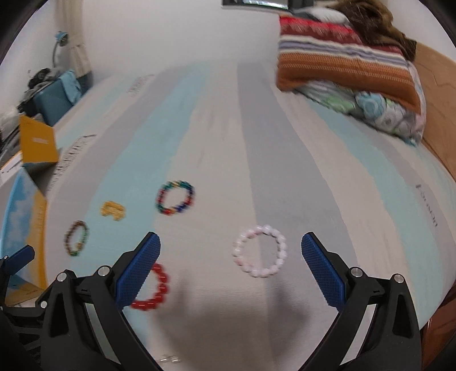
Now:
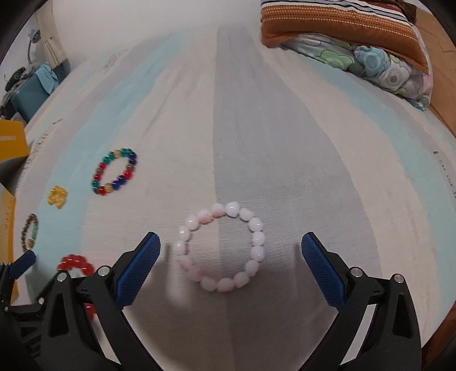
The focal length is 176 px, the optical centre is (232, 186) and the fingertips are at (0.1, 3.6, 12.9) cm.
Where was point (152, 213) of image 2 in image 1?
[214, 231]
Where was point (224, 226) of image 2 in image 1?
[262, 240]
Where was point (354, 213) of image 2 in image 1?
[341, 236]
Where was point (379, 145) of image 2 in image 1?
[365, 186]
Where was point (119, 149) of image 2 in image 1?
[176, 181]
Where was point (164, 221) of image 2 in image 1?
[223, 236]
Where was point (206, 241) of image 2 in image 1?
[252, 248]
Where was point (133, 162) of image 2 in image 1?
[192, 193]
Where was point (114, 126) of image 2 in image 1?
[163, 158]
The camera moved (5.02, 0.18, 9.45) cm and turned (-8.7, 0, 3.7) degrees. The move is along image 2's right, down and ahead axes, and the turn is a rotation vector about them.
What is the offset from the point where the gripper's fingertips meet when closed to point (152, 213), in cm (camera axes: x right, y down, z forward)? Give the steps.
Match in image 1: (214, 231)
Lens distortion: too large to triangulate
Depth ≈ 14.7 cm
Right of the camera ≈ -7.3 cm
Down from the camera ≈ 2.5 cm
Offset = (right, down, depth) - fingertips = (-7.3, 2.5, 14.7) - (0.1, 3.6, 12.9) = (-7.4, -1.1, 1.8) cm
Between the fingers? no
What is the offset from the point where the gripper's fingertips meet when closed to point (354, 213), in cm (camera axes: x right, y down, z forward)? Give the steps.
Match in image 1: (341, 236)
Lens distortion: too large to triangulate
Depth ≈ 14.3 cm
Right of the camera ≈ 12.0 cm
Down from the camera ≈ 2.7 cm
Offset = (right, down, depth) - fingertips = (12.0, 2.7, 14.3) - (0.1, 3.6, 12.9) = (11.9, -0.9, 1.4) cm
Between the fingers? no
